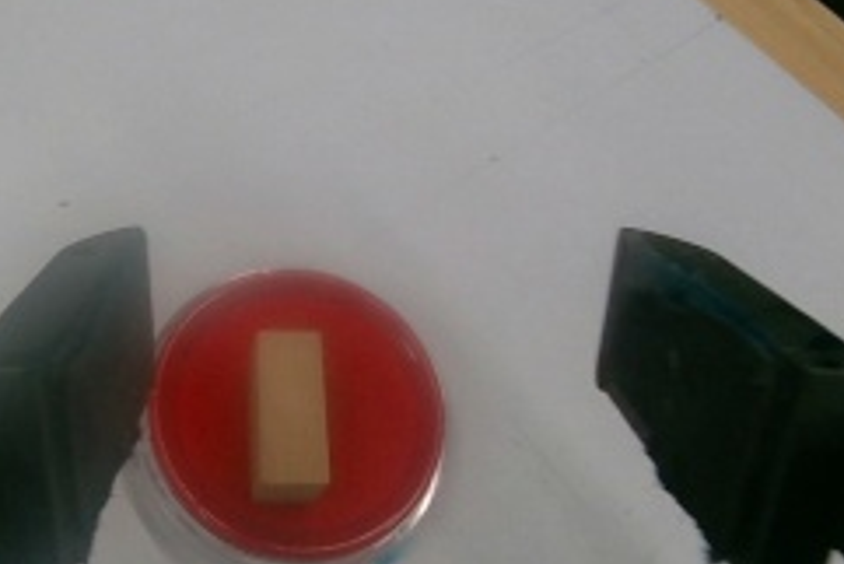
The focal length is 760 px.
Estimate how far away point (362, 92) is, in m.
0.27
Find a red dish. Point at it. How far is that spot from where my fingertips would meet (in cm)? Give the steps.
Where the fingertips would meet: at (377, 303), depth ≈ 11.2 cm
Red dish: at (383, 390), depth ≈ 19.9 cm
Ahead = object depth − fingertip depth = 19.9 − 11.2 = 8.7 cm
Right of the fingertips ≈ 0.8 cm
Down from the fingertips ≈ 2.8 cm
Total distance = √(ahead² + right² + down²) = √(8.7² + 0.8² + 2.8²) = 9.2 cm
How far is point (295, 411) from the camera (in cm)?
16.7
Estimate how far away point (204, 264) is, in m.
0.22
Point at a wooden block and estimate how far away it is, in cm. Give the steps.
Pixel: (288, 404)
Opposite edges: (290, 331), (290, 499)
Apparent span = 499 − 331 = 168 px
Physical span ≈ 3.7 cm
Distance = focal length × physical span / apparent span = 760 × 3.7 / 168 = 16.7 cm
